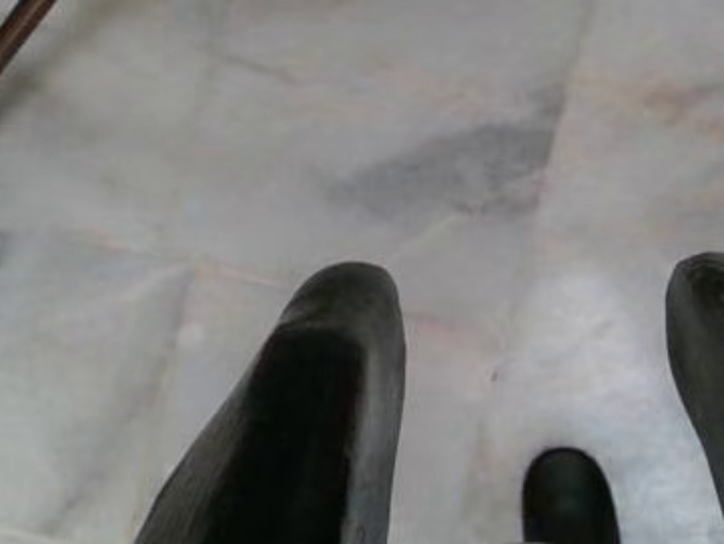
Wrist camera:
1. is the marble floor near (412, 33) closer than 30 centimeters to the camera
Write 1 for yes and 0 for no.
0
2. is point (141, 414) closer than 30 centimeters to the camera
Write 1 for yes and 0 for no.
0
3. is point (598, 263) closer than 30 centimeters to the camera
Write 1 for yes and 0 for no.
0
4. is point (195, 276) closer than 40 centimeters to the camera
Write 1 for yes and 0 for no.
0
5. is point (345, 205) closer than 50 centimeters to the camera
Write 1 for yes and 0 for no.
0
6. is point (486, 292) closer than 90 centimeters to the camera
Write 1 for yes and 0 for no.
1
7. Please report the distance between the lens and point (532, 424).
64.1 centimeters
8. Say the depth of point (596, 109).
67.4 centimeters
